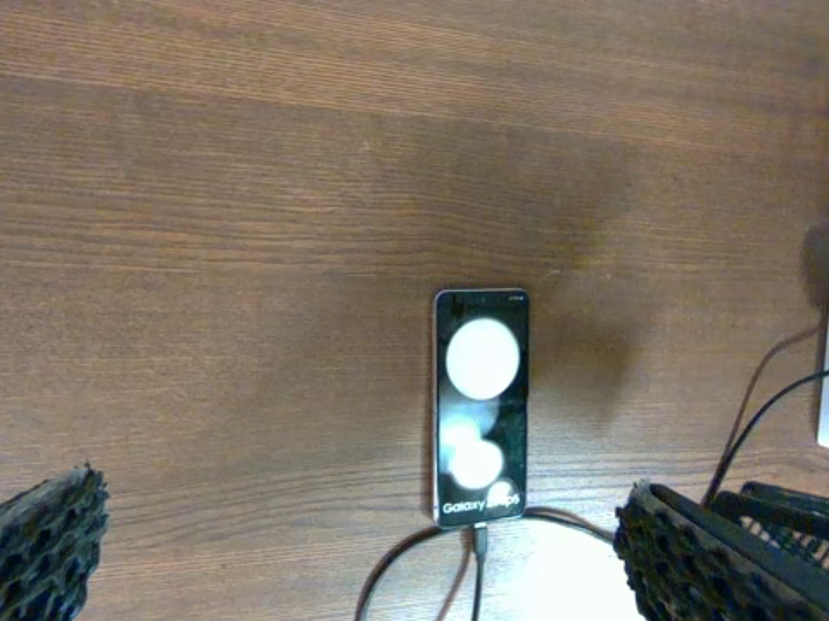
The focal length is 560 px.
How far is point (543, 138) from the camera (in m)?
0.396
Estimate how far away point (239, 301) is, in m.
0.344
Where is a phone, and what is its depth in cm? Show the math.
Location: (482, 316)
Endpoints: (480, 290), (480, 521)
Apparent size = 521 - 290 = 231 px
True size ≈ 16.2 cm
Depth = focal length · true size / apparent size = 560 · 16.2 / 231 = 39.3 cm
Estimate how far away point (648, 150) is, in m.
0.422
